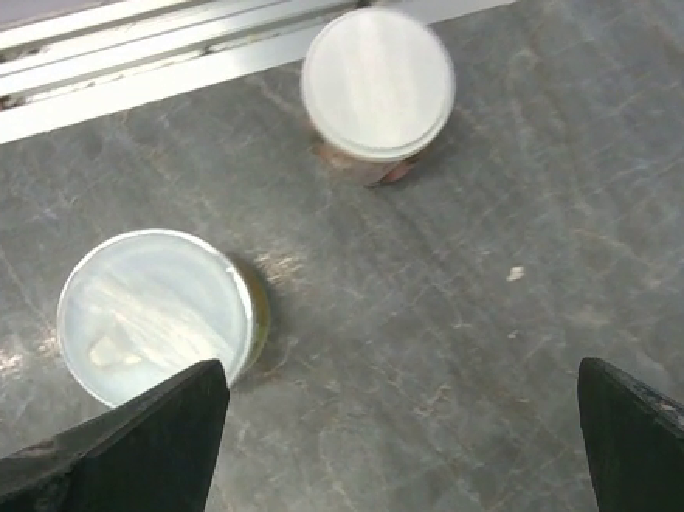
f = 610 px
> What's the white-lidded can located at [379, 84]'s width (cm)? Digits only.
6.6
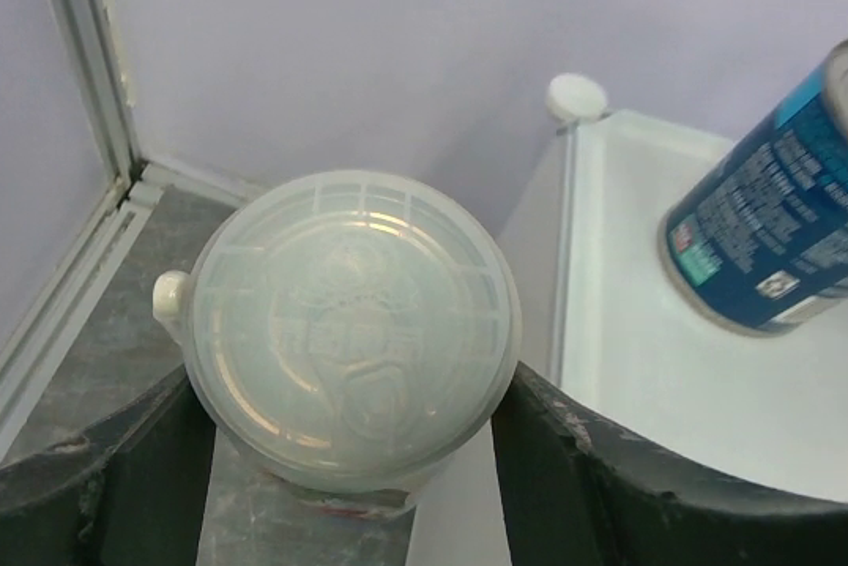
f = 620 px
> What's the translucent white lid located at [352, 317]'s width (cm)? Digits only.
6.4
